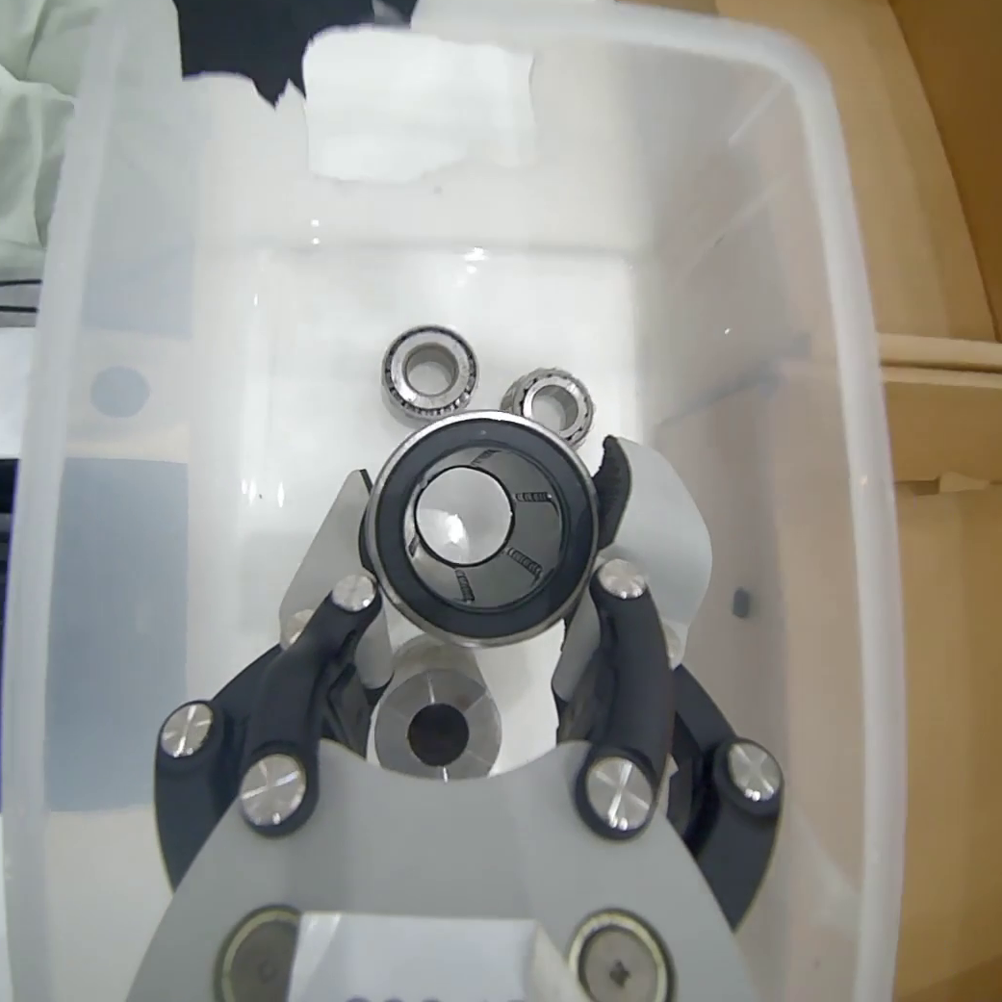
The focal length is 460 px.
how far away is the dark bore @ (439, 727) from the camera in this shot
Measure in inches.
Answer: ~5.4in
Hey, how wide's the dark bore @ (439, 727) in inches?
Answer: ~0.7in
